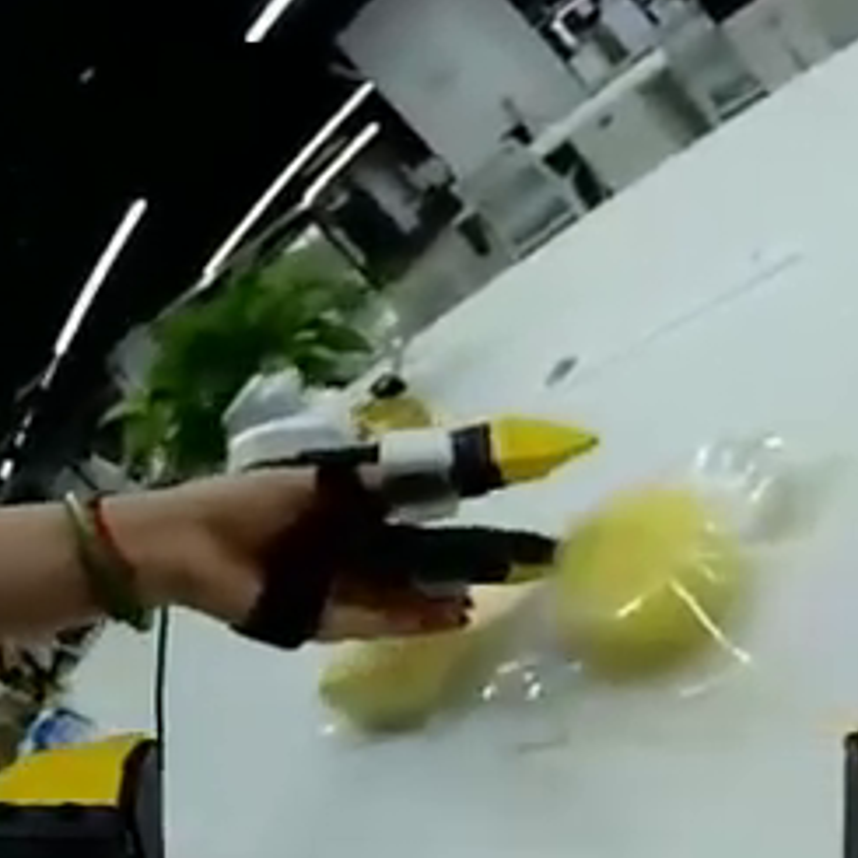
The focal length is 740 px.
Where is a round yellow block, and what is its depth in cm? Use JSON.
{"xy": [646, 590], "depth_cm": 28.8}
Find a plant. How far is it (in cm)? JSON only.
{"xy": [278, 313], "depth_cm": 92.5}
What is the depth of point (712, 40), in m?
2.653
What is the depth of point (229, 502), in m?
0.322
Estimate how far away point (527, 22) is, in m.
5.268
